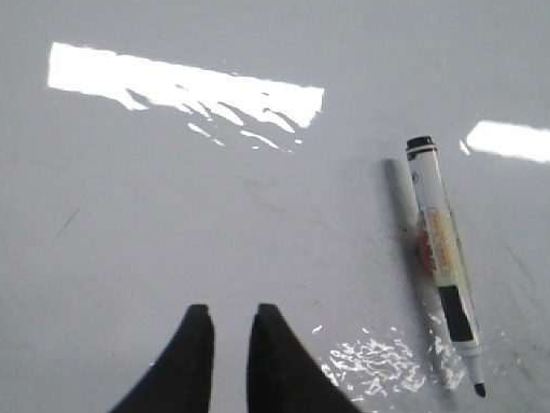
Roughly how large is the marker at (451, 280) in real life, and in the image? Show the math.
True span ~ 14.8 cm
Endpoints: (415, 138), (481, 395)
Span in pixels = sqrt((481 - 415)**2 + (395 - 138)**2) = 265 px
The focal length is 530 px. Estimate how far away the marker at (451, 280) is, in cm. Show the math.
Depth = focal length * true span / span in pixels = 530 * 14.8 / 265 = 29.6 cm
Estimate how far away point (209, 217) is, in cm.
25.4
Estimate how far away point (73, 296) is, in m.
0.225
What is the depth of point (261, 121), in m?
0.275
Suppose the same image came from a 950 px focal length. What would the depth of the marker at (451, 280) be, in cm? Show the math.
Depth = focal length * true span / span in pixels = 950 * 14.8 / 265 = 53.1 cm
